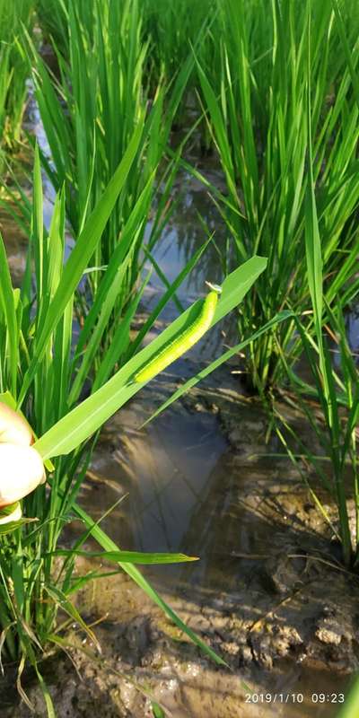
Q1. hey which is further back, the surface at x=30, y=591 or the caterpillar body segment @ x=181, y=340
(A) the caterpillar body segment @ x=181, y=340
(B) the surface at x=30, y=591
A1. (B)

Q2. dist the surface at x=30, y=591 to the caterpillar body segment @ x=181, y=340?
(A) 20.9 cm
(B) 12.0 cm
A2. (B)

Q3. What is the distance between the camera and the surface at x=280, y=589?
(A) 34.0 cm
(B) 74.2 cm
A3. (A)

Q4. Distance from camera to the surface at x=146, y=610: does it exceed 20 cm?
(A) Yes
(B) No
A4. (A)

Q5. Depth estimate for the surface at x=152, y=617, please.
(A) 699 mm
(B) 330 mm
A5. (B)

